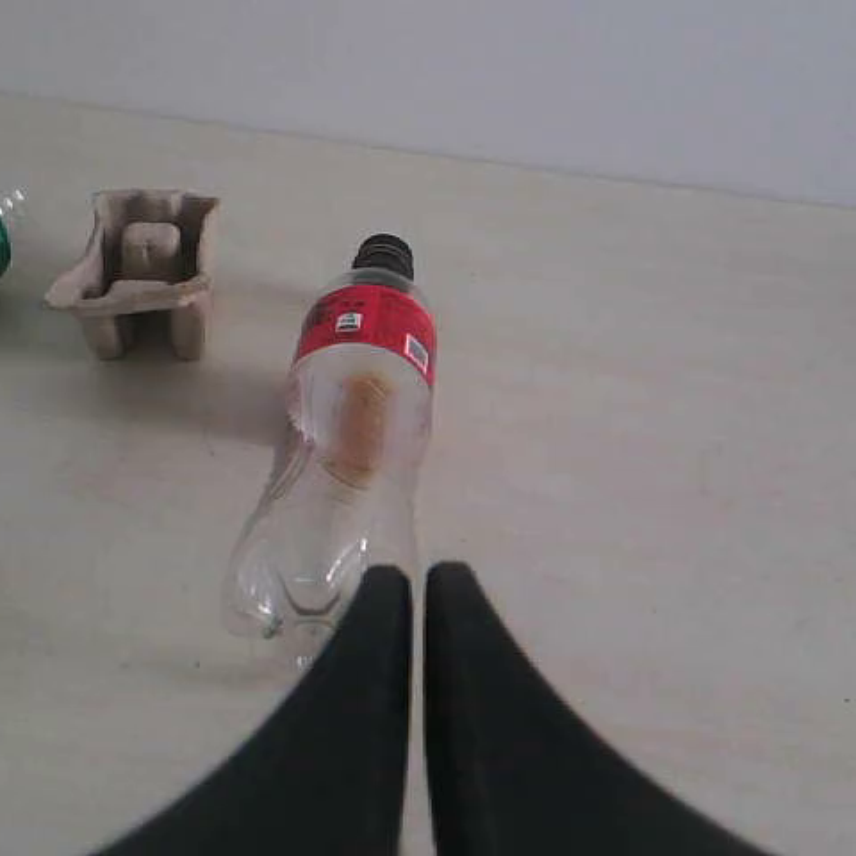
Question: fingertips—the red-label bottle @ 348,448 distance?
Answer: From the end effector fingertips to the red-label bottle @ 348,448 it is 241 mm.

